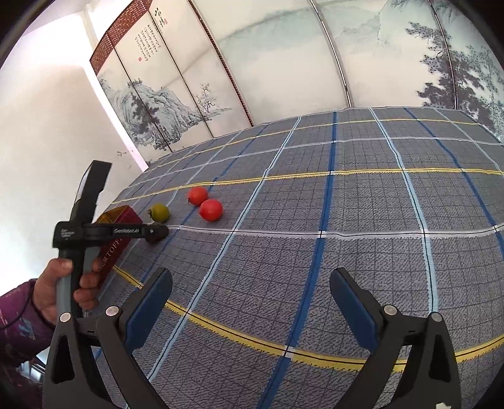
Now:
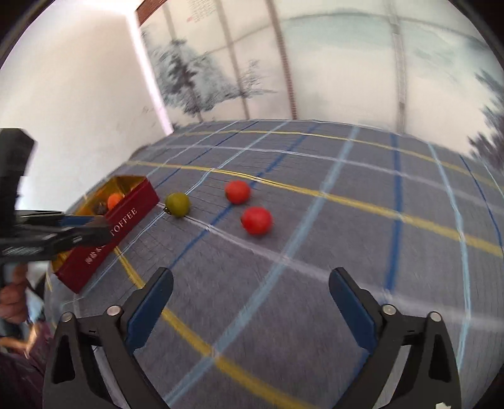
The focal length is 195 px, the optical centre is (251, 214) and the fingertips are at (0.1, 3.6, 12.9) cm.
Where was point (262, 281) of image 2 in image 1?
[219, 251]
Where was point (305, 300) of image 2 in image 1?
[252, 256]
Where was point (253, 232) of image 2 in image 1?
[209, 219]
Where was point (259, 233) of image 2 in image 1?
[213, 218]
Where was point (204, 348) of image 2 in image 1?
[181, 310]
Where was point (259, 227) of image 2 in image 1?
[211, 213]
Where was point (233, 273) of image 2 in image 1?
[198, 252]
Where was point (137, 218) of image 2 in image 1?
[127, 238]
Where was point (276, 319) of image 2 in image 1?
[230, 274]
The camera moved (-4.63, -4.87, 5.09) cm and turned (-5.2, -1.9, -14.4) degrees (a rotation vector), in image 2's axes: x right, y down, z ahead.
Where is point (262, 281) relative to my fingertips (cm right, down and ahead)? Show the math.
In image 1: (219, 251)
Lens distortion: small
Corrected for the turn = (219, 251) rotated by (5.2, 1.9, 14.4) degrees = (220, 225)
Parallax in y = 225 - 281 = -56 px
Pixels from centre = 225 - 214 = 11 px
Depth = (focal length · move down - pixels from centre · move ahead) / parallax = (195 · (-4.87) - 11 · 5.09) / (-56) = (-949.65 - 55.99) / (-56) = -1005.64 / (-56) = 18.0 cm
Right of the camera ≈ 1.1 cm
Down from the camera ≈ 6.4 cm
Offset = (right, down, depth) - fingertips = (1.1, 6.4, 18.0) - (0.1, 3.6, 12.9) = (1.0, 2.8, 5.1) cm
Between the fingers? no
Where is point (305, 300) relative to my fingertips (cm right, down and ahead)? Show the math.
In image 1: (252, 256)
Lens distortion: too large to triangulate
Depth by eye ≈ 14.6 cm
Right of the camera ≈ 4.6 cm
Down from the camera ≈ 7.2 cm
Offset = (right, down, depth) - fingertips = (4.6, 7.2, 14.6) - (0.1, 3.6, 12.9) = (4.5, 3.6, 1.7) cm
Between the fingers? no
